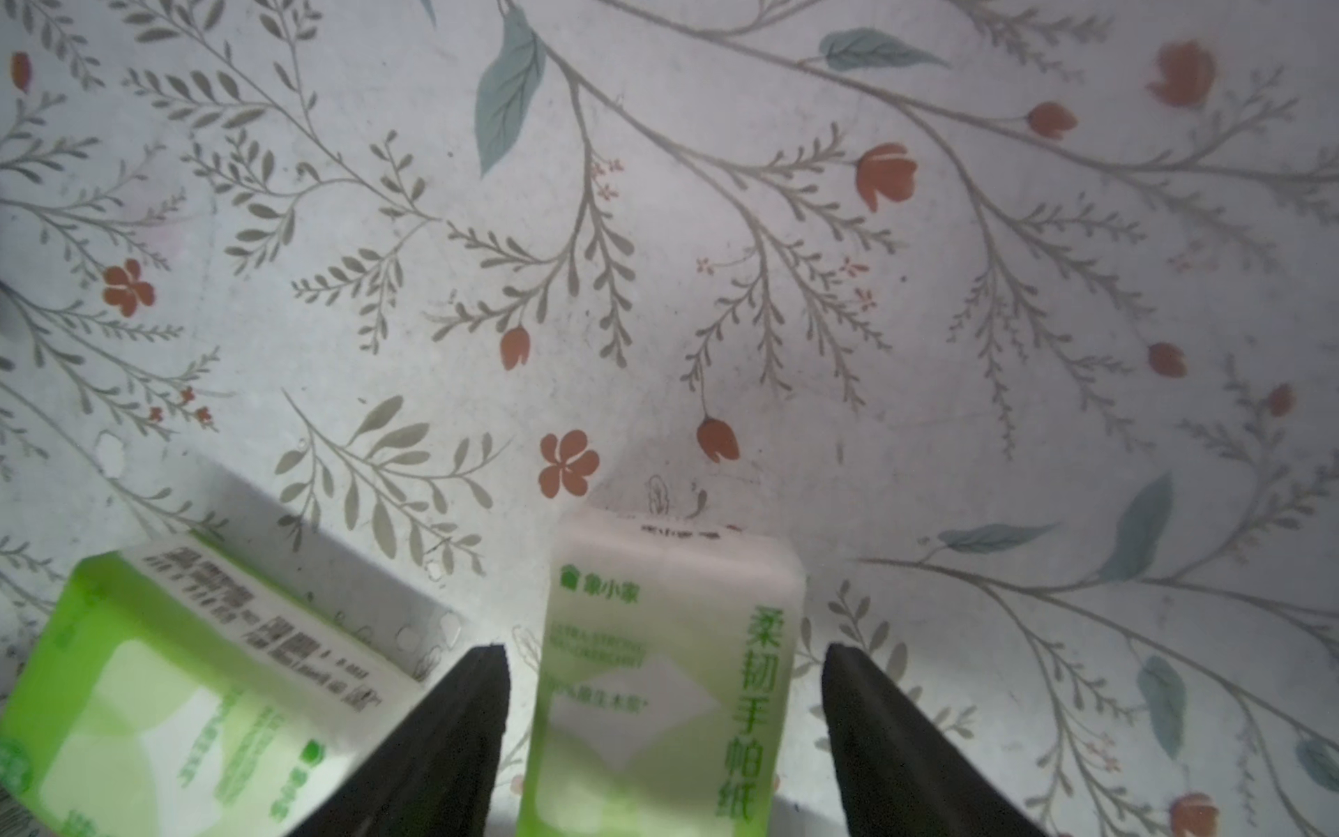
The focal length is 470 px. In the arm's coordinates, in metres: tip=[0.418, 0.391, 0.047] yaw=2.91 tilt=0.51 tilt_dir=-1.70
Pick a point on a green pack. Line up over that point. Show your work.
Green pack: pixel (662, 674)
Going straight down, the gripper lands at: (666, 677)
Error right in the picture ≈ -0.001 m
Error up in the picture ≈ 0.002 m
Picture right, in the arm's axes = (cos(yaw), sin(yaw)) = (cos(2.91), sin(2.91)) = (-0.973, 0.230)
Picture up, in the arm's axes = (-sin(yaw), cos(yaw)) = (-0.230, -0.973)
Move = error right * picture right + error up * picture up = -0.001 * (-0.973, 0.230) + 0.002 * (-0.230, -0.973) = (0.001, -0.002) m
New position = tip + move = (0.418, 0.391) + (0.001, -0.002) = (0.419, 0.389) m
Length of the move = sqrt(0.001^2 + (-0.002)^2) = 0.002 m
Already lined up (within 0.02 m)? 0.002 < 0.02, so yes
